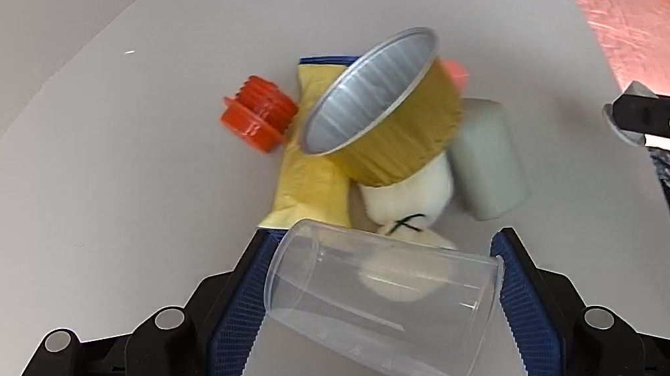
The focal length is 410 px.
How far away does the orange cap at 256,115 sit from the point where this was shot in mm? Just the number.
206
How far should the jaws open to grab the orange cap at 256,115 in mm? Just the number.
36
I want to know how far the white plush toy at 408,191 is from the camera. Give it in mm. Just the number.
185
What's the real length of the pale block at 488,158, longest dimension in mm? Just the number.
58
So which is further, the gold foil bowl at 385,121 or the grey table at 54,188?
grey table
How far off is the yellow wrapper at 309,181 from whoever took this picture in mm? Just the number.
194
